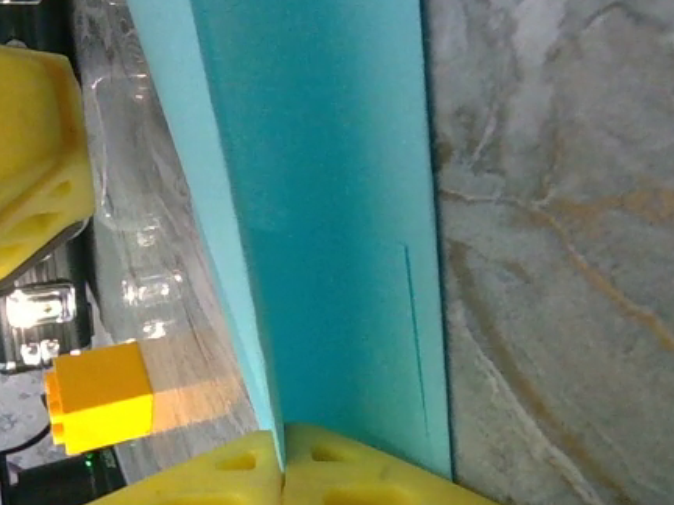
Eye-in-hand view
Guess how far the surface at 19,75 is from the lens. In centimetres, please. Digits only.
7.9
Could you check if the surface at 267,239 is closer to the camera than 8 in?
Yep.
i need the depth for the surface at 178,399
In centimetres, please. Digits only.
22.1
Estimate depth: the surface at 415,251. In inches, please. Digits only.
3.1
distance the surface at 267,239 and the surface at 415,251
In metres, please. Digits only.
0.024
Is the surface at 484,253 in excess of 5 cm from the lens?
Yep.
